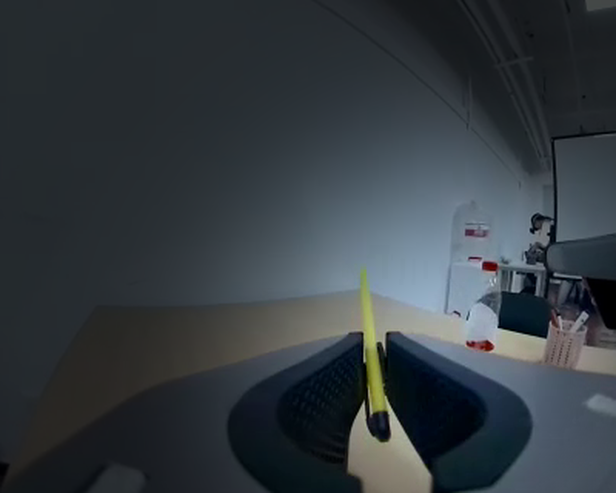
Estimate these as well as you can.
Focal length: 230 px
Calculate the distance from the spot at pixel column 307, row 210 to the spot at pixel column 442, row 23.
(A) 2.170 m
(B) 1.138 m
(A) 2.170 m
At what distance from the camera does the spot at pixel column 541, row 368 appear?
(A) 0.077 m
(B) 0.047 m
(B) 0.047 m
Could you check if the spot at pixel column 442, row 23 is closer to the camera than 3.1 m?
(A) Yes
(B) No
(A) Yes
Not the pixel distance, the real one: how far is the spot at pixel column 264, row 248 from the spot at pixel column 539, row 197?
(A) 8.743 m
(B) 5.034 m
(B) 5.034 m
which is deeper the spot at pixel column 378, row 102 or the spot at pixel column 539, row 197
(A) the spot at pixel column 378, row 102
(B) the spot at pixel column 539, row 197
(B) the spot at pixel column 539, row 197
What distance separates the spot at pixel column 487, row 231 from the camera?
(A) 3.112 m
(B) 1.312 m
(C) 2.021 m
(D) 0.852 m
(B) 1.312 m
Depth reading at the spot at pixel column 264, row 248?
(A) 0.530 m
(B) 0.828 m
(B) 0.828 m
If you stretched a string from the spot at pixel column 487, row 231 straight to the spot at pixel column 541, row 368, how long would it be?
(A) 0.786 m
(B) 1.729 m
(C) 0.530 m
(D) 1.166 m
(B) 1.729 m
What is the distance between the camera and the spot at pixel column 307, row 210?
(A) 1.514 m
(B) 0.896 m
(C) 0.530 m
(B) 0.896 m
